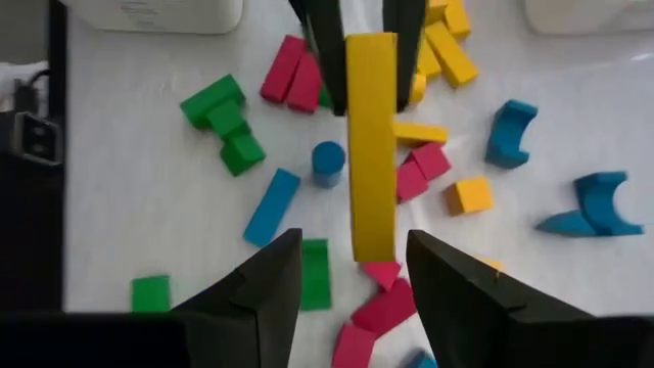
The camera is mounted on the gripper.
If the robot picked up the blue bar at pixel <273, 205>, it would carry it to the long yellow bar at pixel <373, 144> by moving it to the right in the frame.
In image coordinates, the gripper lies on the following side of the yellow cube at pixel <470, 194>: left.
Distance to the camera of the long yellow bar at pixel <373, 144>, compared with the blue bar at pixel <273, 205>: closer.
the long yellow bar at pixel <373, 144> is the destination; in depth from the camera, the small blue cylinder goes closer
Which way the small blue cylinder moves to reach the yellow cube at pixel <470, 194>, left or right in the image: right.
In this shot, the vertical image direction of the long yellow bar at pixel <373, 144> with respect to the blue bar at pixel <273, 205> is up.
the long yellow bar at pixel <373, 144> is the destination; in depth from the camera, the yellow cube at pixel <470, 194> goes closer
